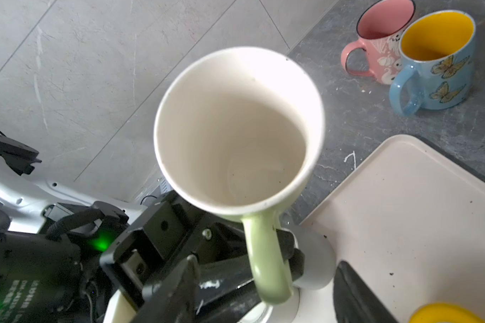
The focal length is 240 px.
### To get the blue handle out of the picture by the longest sideways route, do I slide it right or left?
left

### If this photo were printed as a transparency, would the blue butterfly mug appear on the right or left when viewed face-up?
right

### Pushing the blue handle rightward: does that bring it nearer the image centre?
no

